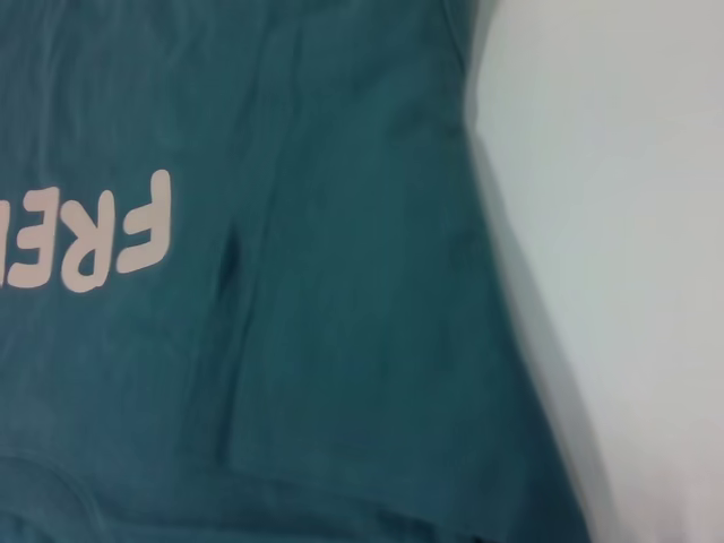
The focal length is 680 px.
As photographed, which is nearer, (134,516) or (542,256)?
(542,256)

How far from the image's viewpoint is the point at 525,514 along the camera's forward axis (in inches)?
8.54

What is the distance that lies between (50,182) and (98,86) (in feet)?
0.19

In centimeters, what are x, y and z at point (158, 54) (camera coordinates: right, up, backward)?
(-10.7, 11.2, -35.4)

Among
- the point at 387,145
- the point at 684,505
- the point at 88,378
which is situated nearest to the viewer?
the point at 684,505

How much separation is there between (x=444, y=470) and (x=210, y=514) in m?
0.10

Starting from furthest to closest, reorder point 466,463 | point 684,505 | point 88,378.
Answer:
point 88,378, point 466,463, point 684,505

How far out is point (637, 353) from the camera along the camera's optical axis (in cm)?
21.8

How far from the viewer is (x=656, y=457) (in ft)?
0.68

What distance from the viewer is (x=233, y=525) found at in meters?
0.27

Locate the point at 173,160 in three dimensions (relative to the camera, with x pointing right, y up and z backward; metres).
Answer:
(-0.094, 0.055, -0.331)

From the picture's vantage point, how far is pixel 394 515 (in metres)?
0.24

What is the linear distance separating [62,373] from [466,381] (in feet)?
0.67

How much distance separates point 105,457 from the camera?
305mm

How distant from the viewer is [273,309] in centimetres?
28.3

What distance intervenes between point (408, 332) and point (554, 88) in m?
0.10

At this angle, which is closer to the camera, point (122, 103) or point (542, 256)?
point (542, 256)

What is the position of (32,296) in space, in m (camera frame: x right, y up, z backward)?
(-0.172, -0.012, -0.355)

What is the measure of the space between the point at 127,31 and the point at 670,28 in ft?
0.89

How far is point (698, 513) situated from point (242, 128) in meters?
0.23

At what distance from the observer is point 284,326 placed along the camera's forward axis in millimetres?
278

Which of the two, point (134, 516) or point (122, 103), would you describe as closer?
point (134, 516)

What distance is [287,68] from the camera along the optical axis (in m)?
0.31
